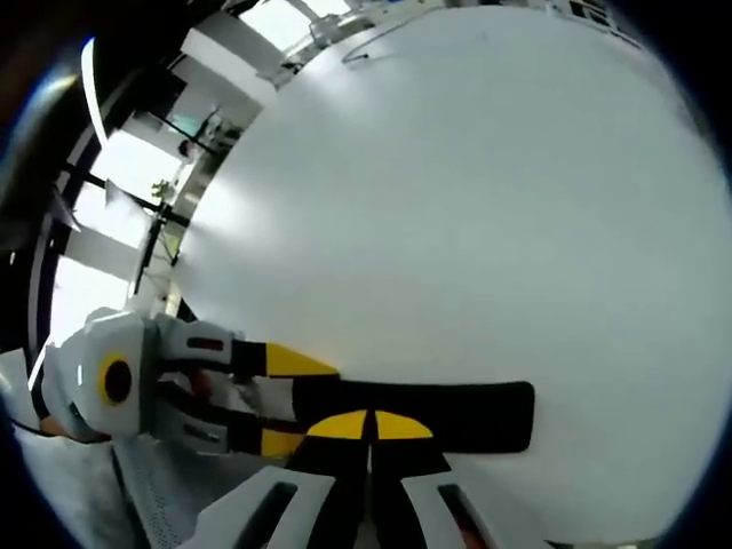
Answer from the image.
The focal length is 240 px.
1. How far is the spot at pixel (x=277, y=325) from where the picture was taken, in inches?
8.2in
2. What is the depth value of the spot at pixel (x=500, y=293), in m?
0.123m
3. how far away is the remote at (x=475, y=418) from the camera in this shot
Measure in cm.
10.1cm
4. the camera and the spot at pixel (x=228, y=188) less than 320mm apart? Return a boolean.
false
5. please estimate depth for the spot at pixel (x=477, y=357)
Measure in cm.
12.0cm
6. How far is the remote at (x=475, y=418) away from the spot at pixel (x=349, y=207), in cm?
18.6cm
